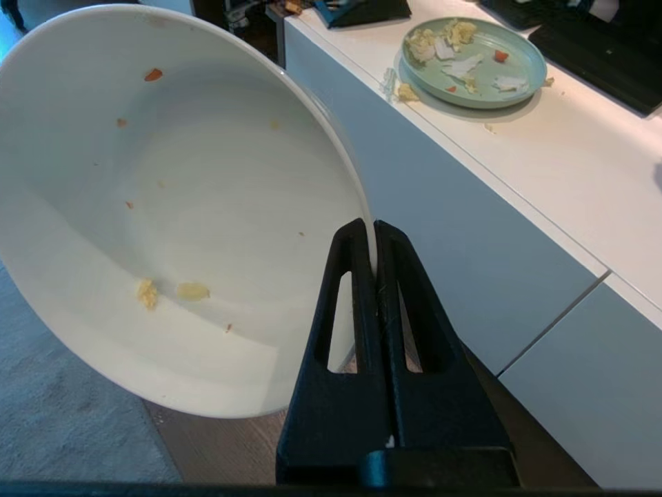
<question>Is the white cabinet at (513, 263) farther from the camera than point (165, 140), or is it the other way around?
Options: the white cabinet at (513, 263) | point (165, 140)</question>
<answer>the white cabinet at (513, 263)</answer>
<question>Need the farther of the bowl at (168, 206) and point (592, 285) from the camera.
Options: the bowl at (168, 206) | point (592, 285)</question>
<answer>point (592, 285)</answer>
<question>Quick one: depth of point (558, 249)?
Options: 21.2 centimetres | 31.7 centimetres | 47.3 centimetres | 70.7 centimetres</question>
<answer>47.3 centimetres</answer>
